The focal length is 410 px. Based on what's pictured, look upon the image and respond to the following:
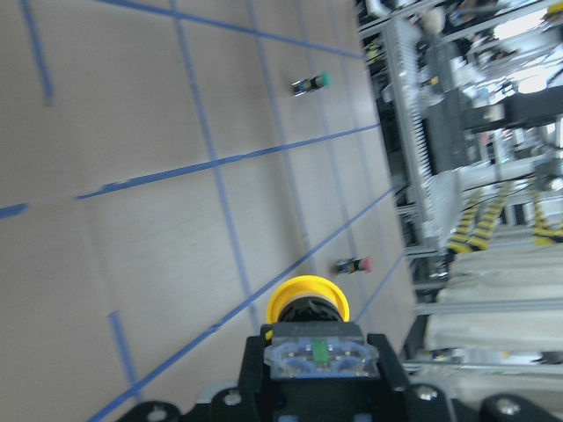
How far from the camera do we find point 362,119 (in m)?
1.353

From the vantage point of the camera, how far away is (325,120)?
3.584 ft

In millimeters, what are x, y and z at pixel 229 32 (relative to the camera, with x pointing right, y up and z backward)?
(-103, 341, -770)

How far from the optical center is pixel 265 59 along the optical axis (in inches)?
34.07

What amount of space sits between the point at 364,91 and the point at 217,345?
107.9 cm

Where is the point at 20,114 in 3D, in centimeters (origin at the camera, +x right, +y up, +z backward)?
(-27.3, 10.2, -42.2)

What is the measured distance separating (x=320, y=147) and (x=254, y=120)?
0.286m

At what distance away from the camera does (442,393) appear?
0.113 m

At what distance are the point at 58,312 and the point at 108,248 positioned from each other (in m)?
0.091

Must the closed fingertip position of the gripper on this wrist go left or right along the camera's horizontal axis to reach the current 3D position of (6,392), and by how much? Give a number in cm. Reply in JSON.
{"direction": "left", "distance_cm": 26.8}

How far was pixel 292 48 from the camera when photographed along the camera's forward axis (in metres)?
0.983

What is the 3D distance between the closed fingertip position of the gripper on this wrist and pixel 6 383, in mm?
358

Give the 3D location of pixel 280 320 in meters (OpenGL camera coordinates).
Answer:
(-0.002, -0.047, -0.179)

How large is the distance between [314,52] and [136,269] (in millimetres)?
812

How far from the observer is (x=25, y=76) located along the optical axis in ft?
1.417

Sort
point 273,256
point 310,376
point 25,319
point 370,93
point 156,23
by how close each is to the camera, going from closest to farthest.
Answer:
point 310,376
point 25,319
point 156,23
point 273,256
point 370,93

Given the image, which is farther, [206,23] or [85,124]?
[206,23]

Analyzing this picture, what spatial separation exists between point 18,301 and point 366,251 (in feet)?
3.158

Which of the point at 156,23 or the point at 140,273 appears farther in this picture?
the point at 156,23

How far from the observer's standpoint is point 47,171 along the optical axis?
0.438m

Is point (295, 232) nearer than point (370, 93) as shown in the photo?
Yes

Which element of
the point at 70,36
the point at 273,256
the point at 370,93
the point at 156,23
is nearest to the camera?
the point at 70,36

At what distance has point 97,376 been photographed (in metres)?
0.450

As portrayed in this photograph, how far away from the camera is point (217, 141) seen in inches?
27.19

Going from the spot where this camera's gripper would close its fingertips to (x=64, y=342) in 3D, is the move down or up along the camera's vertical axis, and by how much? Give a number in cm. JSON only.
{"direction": "down", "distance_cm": 7.8}

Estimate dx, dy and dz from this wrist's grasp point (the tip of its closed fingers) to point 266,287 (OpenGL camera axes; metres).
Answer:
(-0.045, -0.081, -0.588)

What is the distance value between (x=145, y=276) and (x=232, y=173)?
0.257 m
